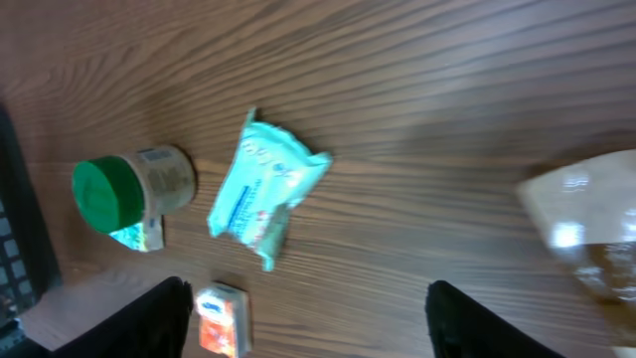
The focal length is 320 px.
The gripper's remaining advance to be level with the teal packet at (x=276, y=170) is 0.155 m.
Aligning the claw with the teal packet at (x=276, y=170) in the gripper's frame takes 0.030 m left and 0.026 m down.
